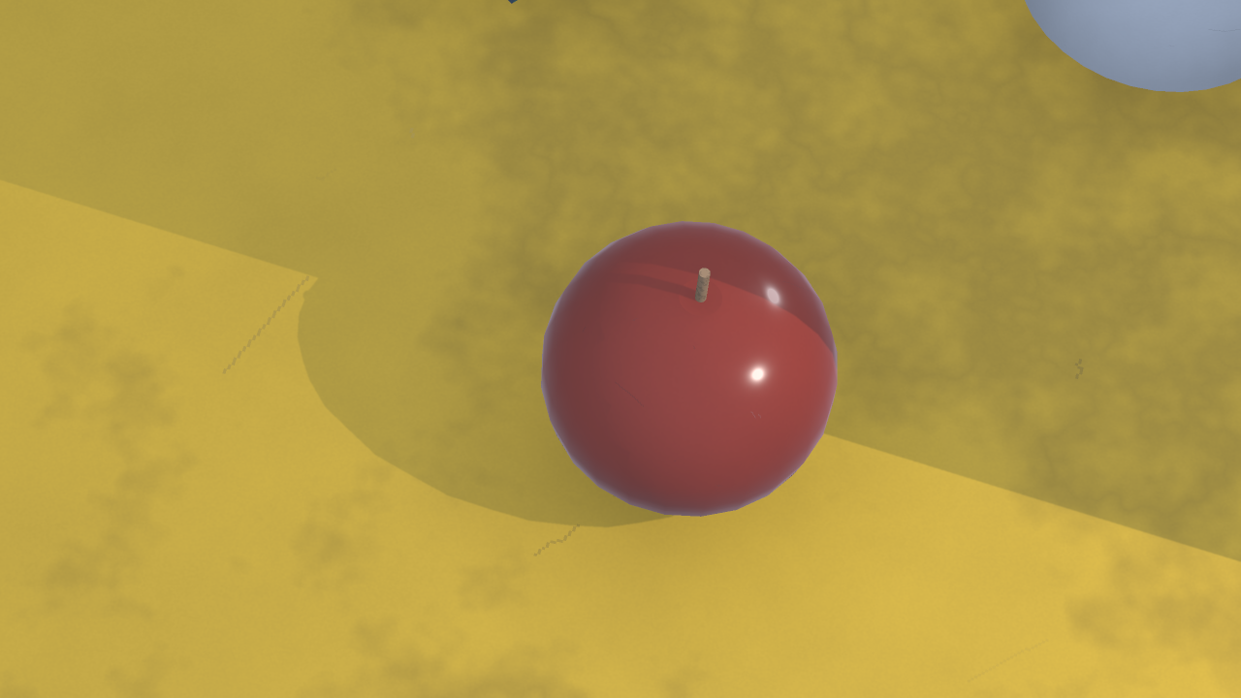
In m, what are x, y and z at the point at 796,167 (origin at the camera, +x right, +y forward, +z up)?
(0.042, 1.035, 0.044)

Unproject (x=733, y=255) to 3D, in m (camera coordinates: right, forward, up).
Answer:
(0.025, 0.951, 0.021)

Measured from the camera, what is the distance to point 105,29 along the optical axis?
1.041 meters

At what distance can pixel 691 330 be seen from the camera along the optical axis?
93.8cm

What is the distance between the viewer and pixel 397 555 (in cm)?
97.3

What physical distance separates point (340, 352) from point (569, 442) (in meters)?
0.071

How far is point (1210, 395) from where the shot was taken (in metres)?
1.010

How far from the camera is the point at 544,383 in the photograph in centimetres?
96.2

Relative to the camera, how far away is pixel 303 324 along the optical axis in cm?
100.3

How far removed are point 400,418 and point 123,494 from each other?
6.6 centimetres

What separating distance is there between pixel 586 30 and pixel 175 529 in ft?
0.554

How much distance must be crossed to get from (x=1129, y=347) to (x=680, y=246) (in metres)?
0.126

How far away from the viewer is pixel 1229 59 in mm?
1046

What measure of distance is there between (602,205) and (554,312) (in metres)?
0.067

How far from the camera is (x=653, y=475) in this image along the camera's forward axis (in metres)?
0.946

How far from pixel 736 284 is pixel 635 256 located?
0.078 ft

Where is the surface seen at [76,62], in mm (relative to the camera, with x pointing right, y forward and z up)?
(-130, 1036, 69)

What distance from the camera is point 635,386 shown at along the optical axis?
0.938 metres
